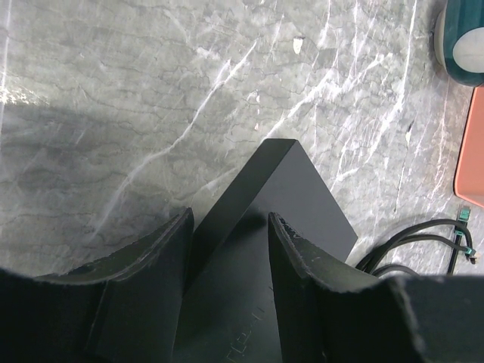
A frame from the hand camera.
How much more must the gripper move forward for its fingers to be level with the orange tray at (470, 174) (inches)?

6.8

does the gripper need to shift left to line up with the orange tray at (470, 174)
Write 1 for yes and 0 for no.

0

